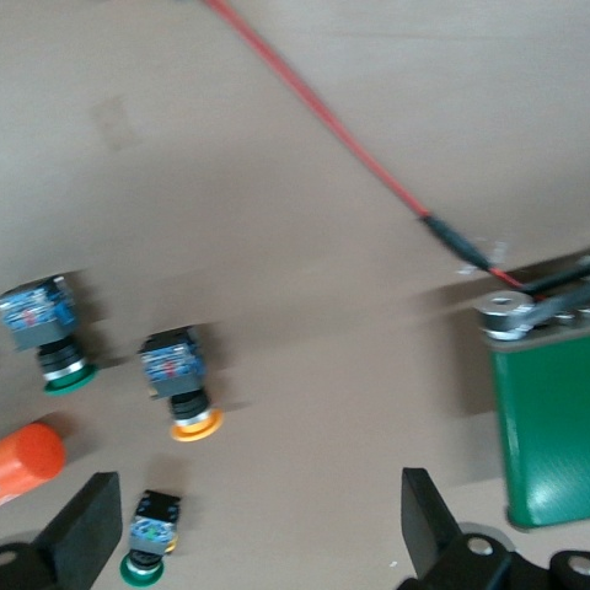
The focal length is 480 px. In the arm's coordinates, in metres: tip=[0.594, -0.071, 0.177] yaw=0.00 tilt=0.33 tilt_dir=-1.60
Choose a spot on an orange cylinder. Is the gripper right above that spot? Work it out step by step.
Orange cylinder: pixel (23, 460)
Where the gripper would land: (280, 281)
Gap right in the picture ~ -0.193 m
Gap up in the picture ~ -0.124 m
Picture right, in the arm's axes = (cos(yaw), sin(yaw)) = (cos(0.00), sin(0.00)) = (1.000, 0.000)
Picture up, in the arm's axes = (-sin(yaw), cos(yaw)) = (0.000, 1.000)
Move = gap right * picture right + gap up * picture up = -0.193 * (1.000, 0.000) + (-0.124) * (0.000, 1.000) = (-0.193, -0.124) m
New position = tip + move = (0.594, -0.071) + (-0.193, -0.124) = (0.401, -0.195) m
Distance to move = sqrt((-0.193)**2 + (-0.124)**2) = 0.229 m
Lined up (within 0.02 m)? 0.229 >= 0.02, so no
